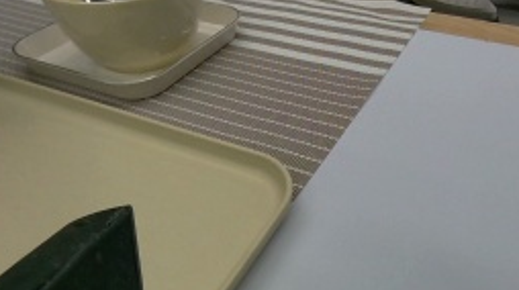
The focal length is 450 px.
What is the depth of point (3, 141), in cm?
28.9
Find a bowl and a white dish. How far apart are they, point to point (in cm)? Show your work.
Bowl: pixel (133, 31), depth ≈ 31.0 cm
White dish: pixel (142, 84), depth ≈ 31.8 cm
Difference in the image plane ≈ 3.6 cm
Depth difference = 31.8 - 31.0 = 0.8 cm
Straight-line distance = √(difference in the image plane² + depth difference²) = √(3.6² + 0.8²) = 3.7 cm
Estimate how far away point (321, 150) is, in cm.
28.0
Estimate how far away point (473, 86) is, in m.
0.331
